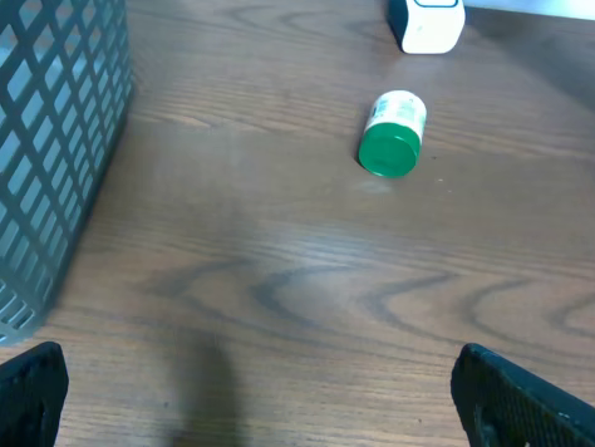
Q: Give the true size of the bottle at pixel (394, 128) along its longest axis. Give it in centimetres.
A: 10.2 cm
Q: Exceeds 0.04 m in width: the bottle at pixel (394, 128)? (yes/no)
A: yes
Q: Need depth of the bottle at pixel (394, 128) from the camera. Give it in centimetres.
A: 45.0 cm
